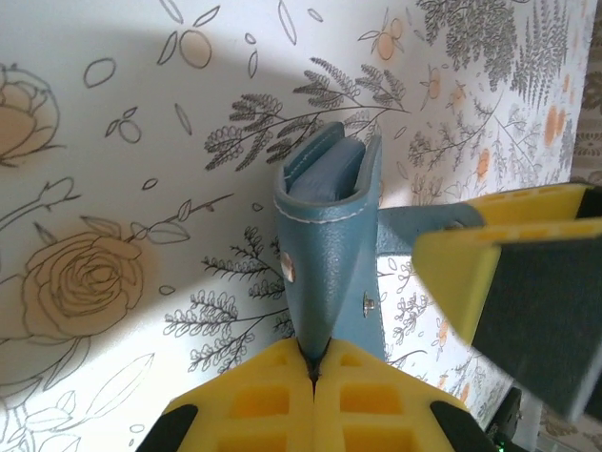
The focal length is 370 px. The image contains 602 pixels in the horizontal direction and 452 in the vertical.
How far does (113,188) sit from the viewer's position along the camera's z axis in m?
0.090

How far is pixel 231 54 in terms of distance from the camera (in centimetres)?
10.5

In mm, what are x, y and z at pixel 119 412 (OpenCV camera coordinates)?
(-49, 51, 101)

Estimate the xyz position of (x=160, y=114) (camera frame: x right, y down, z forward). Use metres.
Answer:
(-0.036, -0.028, 0.094)

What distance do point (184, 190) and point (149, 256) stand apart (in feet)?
0.066

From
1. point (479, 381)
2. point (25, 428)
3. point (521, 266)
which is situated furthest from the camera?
point (479, 381)

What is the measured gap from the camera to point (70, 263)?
0.086 meters

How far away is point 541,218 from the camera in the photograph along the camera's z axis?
0.161m

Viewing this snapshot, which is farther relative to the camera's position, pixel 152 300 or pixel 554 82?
pixel 554 82

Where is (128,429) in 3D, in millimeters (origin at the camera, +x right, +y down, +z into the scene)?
(-48, 57, 103)

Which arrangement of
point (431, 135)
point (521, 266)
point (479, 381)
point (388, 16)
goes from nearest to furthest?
1. point (521, 266)
2. point (388, 16)
3. point (431, 135)
4. point (479, 381)

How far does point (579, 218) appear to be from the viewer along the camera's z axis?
0.155 m

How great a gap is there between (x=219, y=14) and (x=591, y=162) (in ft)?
1.945

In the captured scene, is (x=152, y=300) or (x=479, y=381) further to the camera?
(x=479, y=381)

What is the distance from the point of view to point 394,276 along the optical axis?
0.194 metres

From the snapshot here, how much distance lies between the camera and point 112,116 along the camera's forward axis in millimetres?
87

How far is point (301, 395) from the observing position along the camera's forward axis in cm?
6.6

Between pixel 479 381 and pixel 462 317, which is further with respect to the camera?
pixel 479 381

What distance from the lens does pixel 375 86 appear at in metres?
0.154

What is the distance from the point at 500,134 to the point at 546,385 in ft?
0.692

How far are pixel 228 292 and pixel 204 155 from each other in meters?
0.044

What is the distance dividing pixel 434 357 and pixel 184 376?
0.645 ft

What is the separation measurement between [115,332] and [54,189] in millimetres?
39
